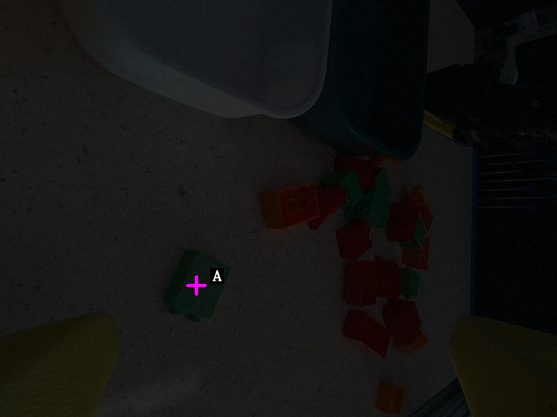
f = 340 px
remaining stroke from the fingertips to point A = 4.2 in
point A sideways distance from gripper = 2.3 in to the left
